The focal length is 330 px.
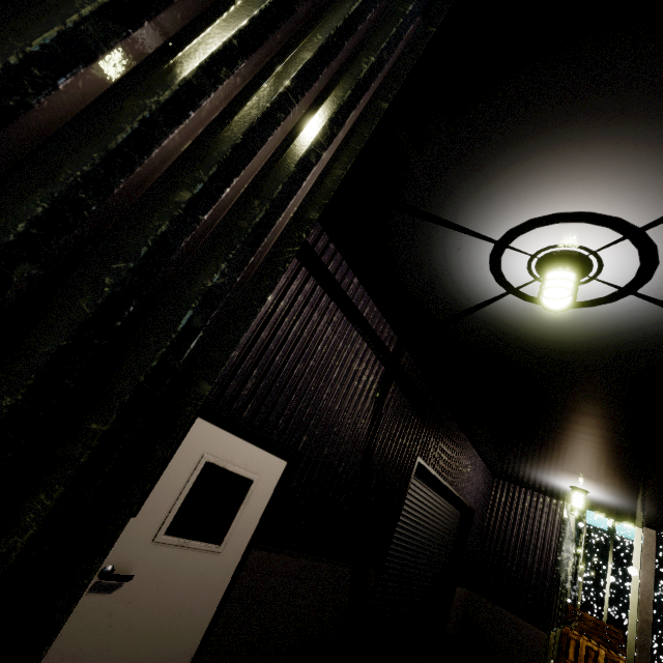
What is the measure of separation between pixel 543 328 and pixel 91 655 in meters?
5.19

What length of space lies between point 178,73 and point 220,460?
3.28 metres

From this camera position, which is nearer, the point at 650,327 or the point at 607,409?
the point at 650,327

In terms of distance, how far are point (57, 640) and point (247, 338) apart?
264 cm

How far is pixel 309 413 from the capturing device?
4.11m

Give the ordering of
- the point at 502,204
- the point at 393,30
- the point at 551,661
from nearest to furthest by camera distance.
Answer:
the point at 393,30, the point at 502,204, the point at 551,661

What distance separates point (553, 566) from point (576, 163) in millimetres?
11474

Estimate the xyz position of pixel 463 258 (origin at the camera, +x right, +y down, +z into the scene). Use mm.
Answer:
(1374, -760, 3449)

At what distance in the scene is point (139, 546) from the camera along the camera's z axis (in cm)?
281

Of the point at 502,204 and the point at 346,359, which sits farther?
the point at 346,359

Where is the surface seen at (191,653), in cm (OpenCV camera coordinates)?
(-138, 316, 326)

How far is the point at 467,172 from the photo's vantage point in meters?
2.65

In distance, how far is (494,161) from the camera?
249 cm

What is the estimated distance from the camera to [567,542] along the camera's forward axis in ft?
39.9

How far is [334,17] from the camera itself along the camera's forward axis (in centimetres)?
112

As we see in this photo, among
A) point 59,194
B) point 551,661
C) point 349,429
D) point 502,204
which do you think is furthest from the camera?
point 551,661

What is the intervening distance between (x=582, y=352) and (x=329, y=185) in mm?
4095

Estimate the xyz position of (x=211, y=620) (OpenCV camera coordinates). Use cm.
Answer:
(-123, 296, 340)

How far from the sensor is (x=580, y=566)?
83.0 ft

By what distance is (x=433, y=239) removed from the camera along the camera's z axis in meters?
3.41

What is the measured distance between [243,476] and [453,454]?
6181mm

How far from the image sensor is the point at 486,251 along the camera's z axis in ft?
10.6
